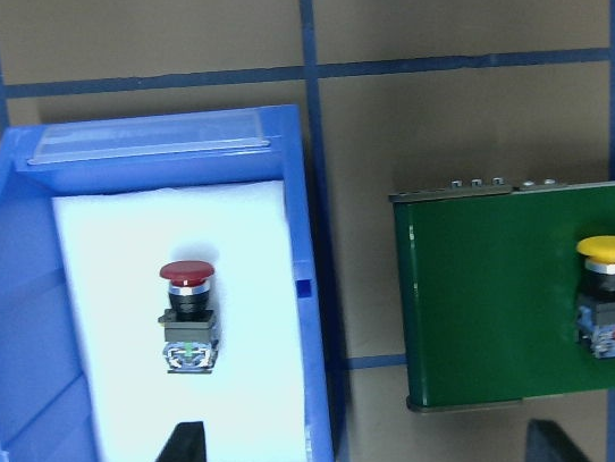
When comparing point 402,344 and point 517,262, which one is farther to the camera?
point 402,344

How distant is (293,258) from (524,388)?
21.1 centimetres

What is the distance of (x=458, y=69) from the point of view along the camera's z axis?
0.408 meters

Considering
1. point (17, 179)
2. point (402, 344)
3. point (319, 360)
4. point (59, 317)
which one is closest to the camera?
point (319, 360)

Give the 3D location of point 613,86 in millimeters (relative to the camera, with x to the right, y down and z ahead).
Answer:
(242, -114, 409)

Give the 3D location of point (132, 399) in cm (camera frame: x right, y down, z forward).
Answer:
(-13.6, 13.1, 41.3)

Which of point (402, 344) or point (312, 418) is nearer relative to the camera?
point (312, 418)

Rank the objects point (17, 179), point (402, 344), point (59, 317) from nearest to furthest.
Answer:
point (17, 179) < point (59, 317) < point (402, 344)

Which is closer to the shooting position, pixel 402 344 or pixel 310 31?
pixel 310 31

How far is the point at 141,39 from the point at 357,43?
0.164 metres

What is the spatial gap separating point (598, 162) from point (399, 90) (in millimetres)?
173

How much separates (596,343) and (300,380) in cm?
21.5

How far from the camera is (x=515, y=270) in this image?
36.2 cm

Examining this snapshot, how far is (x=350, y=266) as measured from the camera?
1.403 ft

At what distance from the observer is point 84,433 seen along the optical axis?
402 mm

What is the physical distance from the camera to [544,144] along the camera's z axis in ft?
1.365

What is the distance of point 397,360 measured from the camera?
44.0 cm

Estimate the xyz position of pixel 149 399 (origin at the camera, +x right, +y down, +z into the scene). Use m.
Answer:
(-0.123, 0.131, 0.413)

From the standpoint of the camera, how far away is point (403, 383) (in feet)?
1.454

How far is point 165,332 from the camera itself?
0.374 meters

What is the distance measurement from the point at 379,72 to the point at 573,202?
0.172 metres

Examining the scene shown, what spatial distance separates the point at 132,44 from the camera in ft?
1.334

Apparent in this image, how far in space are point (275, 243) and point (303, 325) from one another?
114 millimetres
